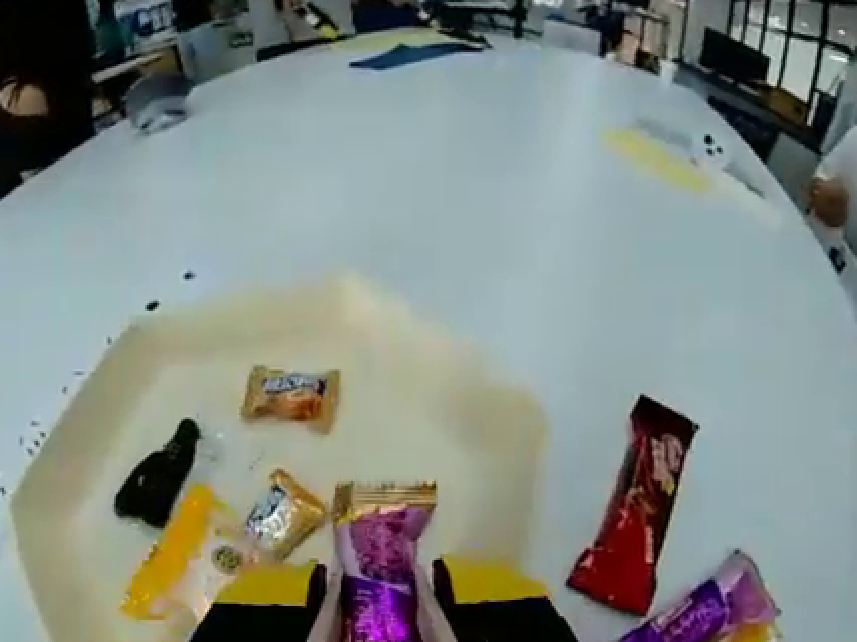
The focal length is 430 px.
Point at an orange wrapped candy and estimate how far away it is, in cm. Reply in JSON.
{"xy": [294, 398], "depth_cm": 18.3}
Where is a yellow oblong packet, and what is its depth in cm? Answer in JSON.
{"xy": [177, 552], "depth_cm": 13.8}
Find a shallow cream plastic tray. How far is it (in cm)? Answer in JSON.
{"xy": [97, 472], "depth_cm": 16.0}
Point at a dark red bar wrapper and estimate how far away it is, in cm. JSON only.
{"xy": [633, 504], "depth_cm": 13.9}
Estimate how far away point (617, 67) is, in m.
0.967
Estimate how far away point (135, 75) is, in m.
2.320
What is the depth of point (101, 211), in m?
0.353
